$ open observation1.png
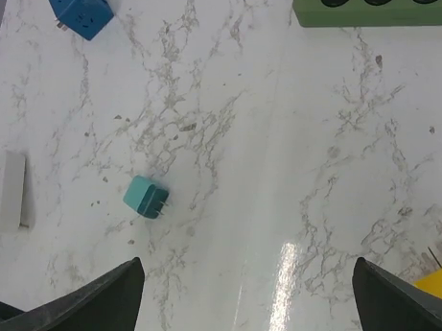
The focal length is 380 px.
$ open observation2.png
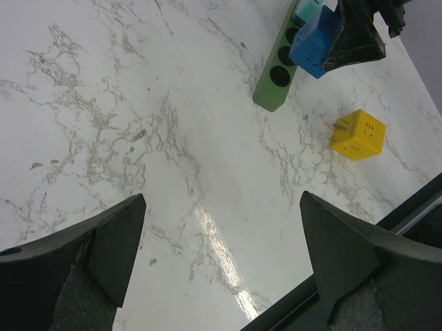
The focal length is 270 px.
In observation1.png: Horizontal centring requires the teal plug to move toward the right.
